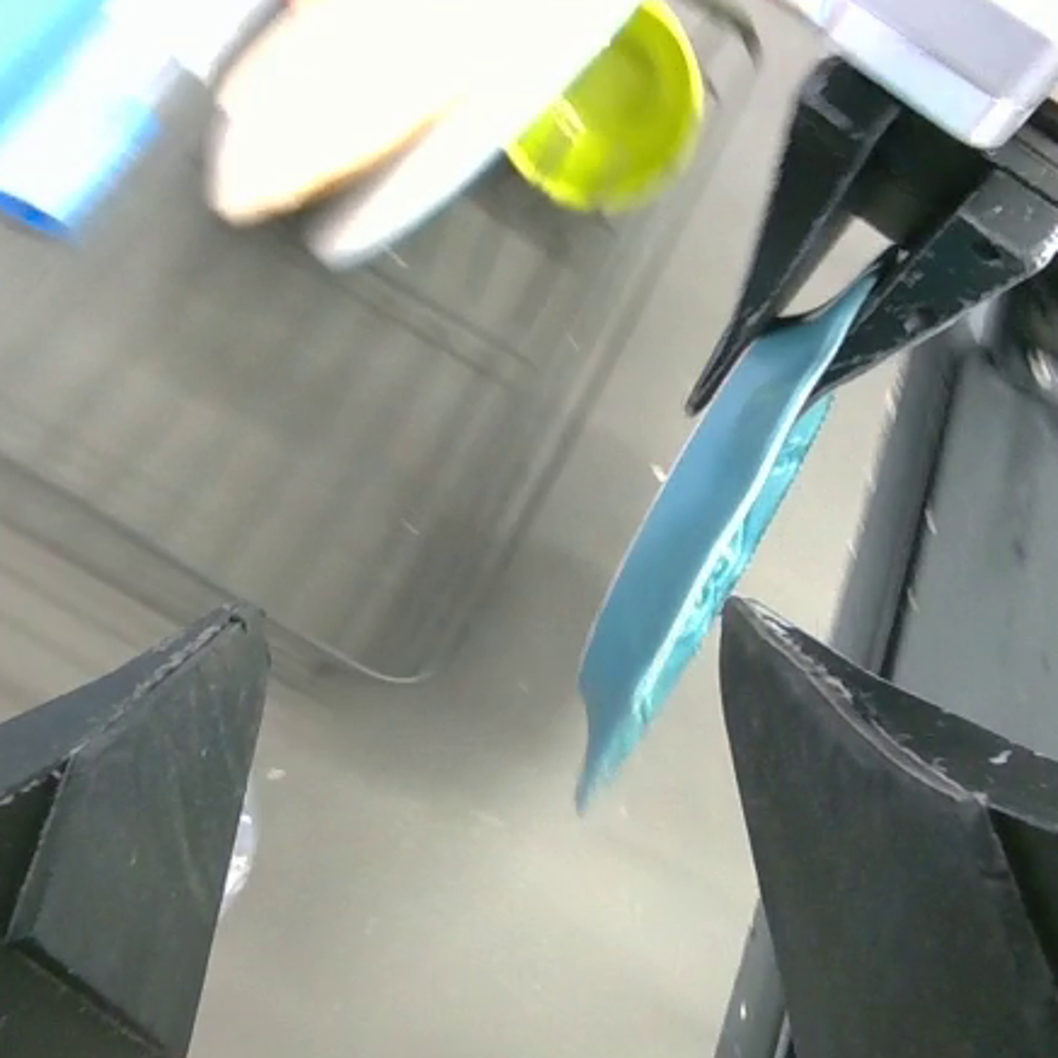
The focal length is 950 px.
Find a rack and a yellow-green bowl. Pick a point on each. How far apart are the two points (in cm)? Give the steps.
Rack: at (180, 478), depth ~ 43.0 cm
Yellow-green bowl: at (628, 102), depth ~ 49.3 cm
Gap across the image ~ 29.1 cm
Depth gap = 49.3 - 43.0 = 6.3 cm
Distance = sqrt(gap across the image**2 + depth gap**2) = sqrt(29.1**2 + 6.3**2) = 29.8 cm
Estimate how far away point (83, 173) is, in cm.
46.0
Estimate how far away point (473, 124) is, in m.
0.338
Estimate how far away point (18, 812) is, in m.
0.073
